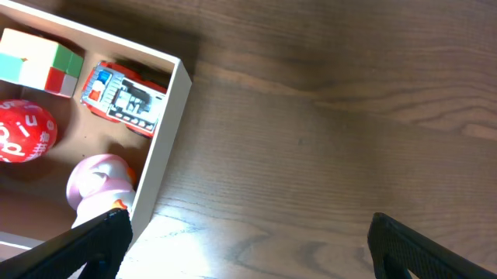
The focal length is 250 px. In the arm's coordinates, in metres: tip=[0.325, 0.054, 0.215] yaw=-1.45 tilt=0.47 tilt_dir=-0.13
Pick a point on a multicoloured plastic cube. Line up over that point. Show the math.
Multicoloured plastic cube: pixel (40, 66)
Where the gripper would land: (224, 171)
Error right in the image ≈ -0.182 m
Error up in the image ≈ 0.109 m
Image right, in the arm's axes = (cos(yaw), sin(yaw)) = (cos(-1.45), sin(-1.45)) = (0.121, -0.993)
Image up, in the arm's axes = (-sin(yaw), cos(yaw)) = (0.993, 0.121)
Move = error right × image right + error up × image up = -0.182 × (0.121, -0.993) + 0.109 × (0.993, 0.121) = (0.086, 0.194) m
Target = tip + move = (0.325, 0.054) + (0.086, 0.194) = (0.411, 0.248) m
Distance to move = √(0.086² + 0.194²) = 0.212 m
Already lined up (within 0.02 m)? 0.212 ≥ 0.02, so no
